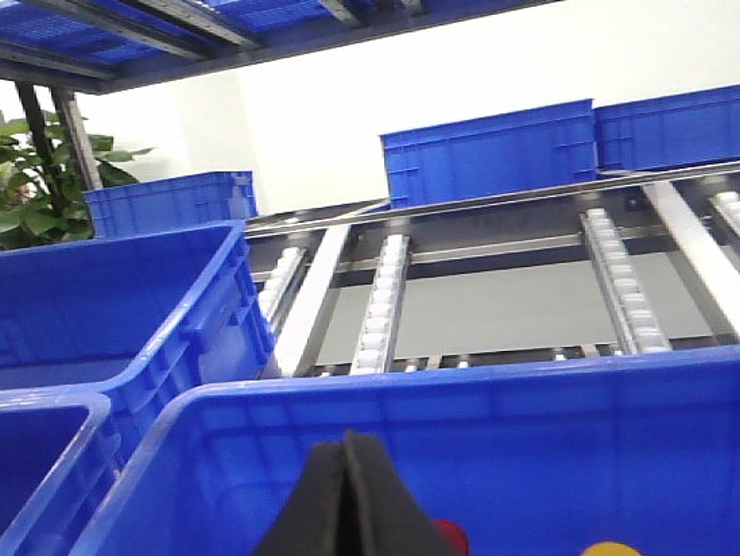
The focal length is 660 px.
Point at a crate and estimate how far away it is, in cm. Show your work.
Position in the image: (542, 147)
Endpoints: (388, 171), (593, 139)
Apparent size = √((593 − 388)² + (171 − 139)²) = 207 px
True size ≈ 41.6 cm
Depth = focal length × true size / apparent size = 660 × 41.6 / 207 = 132.6 cm
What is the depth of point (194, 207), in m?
1.88
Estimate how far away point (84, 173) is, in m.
2.09
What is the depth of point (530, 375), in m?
0.40
